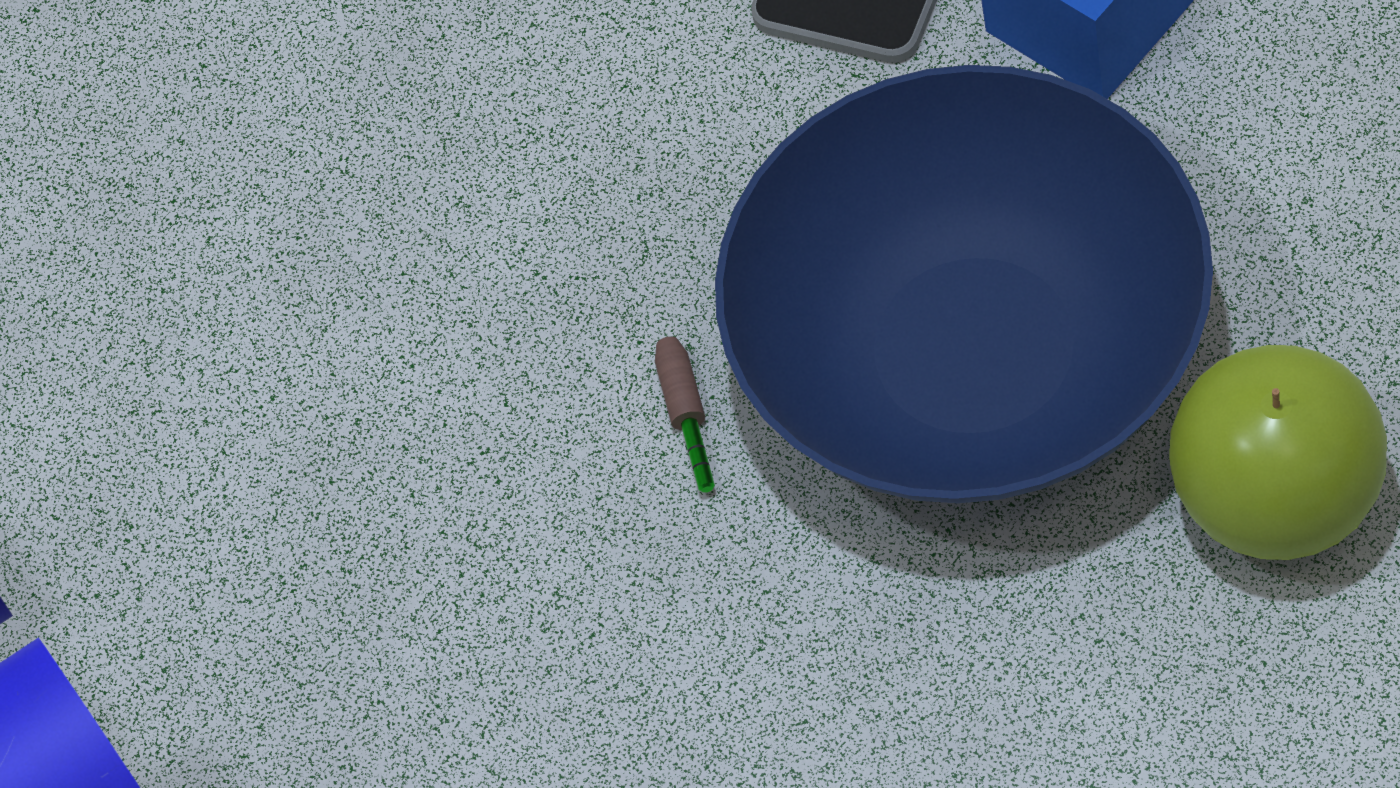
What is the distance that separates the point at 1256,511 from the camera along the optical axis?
4.741ft

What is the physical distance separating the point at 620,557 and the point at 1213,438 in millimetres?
228

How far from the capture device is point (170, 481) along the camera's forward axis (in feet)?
5.16

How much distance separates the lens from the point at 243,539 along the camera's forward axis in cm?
155.7

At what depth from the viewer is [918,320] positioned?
1.56m

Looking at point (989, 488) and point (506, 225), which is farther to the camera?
point (506, 225)

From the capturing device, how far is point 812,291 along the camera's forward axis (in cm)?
155.5

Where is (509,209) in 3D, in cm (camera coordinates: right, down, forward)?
(-7.4, -7.1, 160.9)

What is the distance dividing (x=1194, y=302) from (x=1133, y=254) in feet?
0.16

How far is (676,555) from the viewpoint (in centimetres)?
152.8

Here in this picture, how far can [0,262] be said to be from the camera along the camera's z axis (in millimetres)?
1631

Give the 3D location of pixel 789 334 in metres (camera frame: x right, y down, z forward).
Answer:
(0.033, -0.022, 1.542)

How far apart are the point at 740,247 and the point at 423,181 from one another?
0.509ft

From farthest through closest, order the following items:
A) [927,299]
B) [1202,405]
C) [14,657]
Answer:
[927,299] → [1202,405] → [14,657]

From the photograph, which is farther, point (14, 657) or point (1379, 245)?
point (1379, 245)

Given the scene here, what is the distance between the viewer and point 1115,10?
155.5 cm

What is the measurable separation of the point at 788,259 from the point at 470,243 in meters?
0.13

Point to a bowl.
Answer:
(964, 283)
